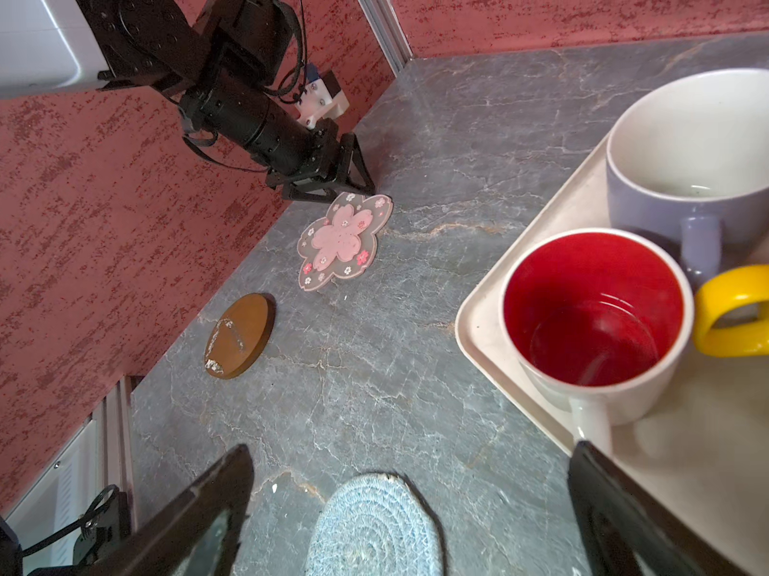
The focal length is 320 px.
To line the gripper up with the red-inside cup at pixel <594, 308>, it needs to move 0.13 m to the right.
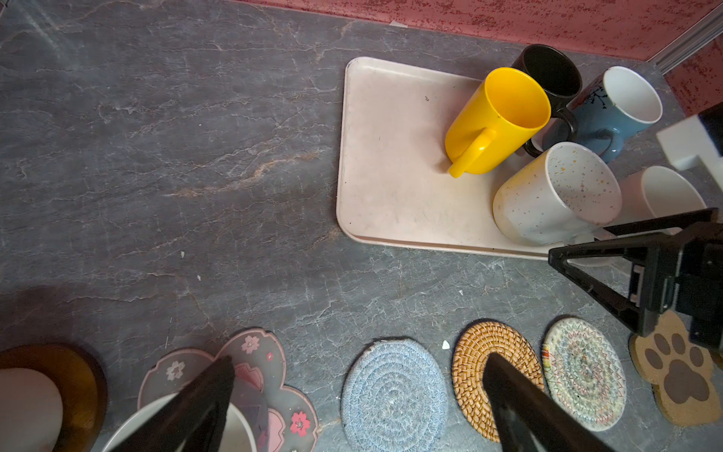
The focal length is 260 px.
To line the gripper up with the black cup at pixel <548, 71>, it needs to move 0.26 m to the right.
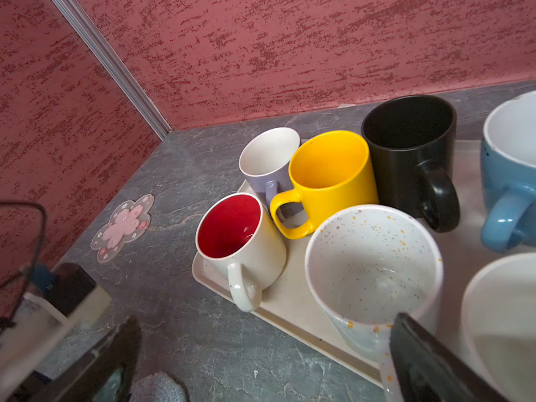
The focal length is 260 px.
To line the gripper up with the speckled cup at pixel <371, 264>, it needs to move 0.11 m to the right.
